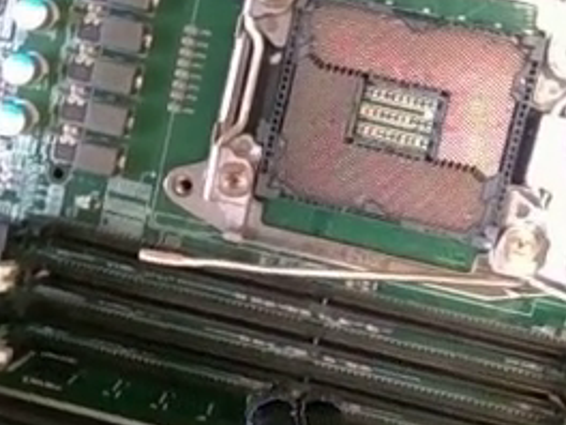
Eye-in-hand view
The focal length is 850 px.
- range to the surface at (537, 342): 20.9 cm
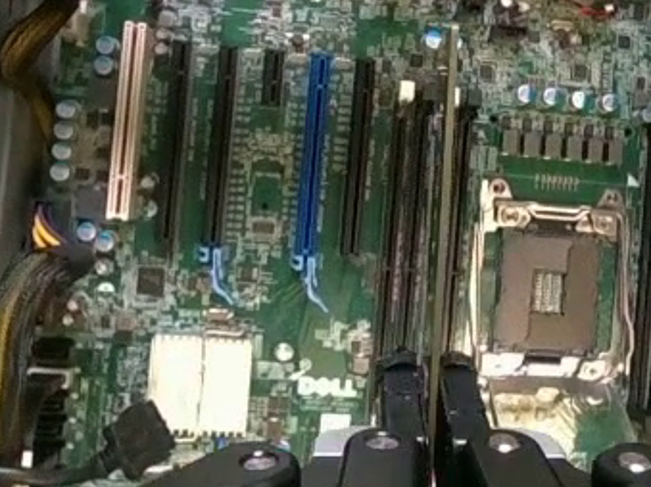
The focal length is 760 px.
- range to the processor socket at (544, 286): 35.4 cm
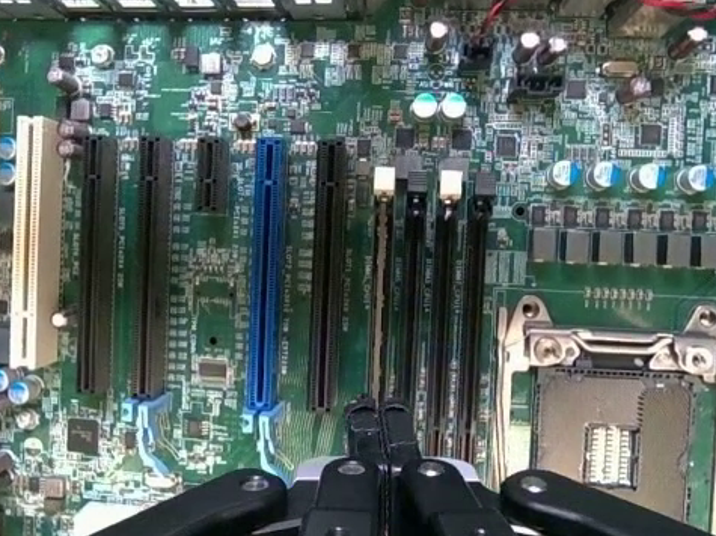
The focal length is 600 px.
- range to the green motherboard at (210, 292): 20.6 cm
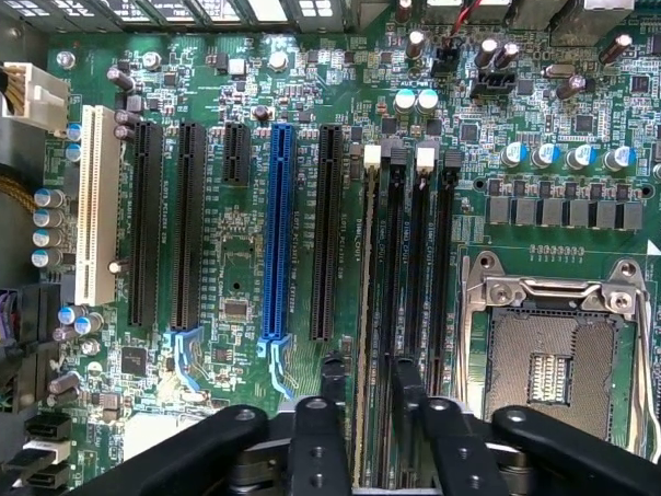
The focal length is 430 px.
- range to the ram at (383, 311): 18.2 cm
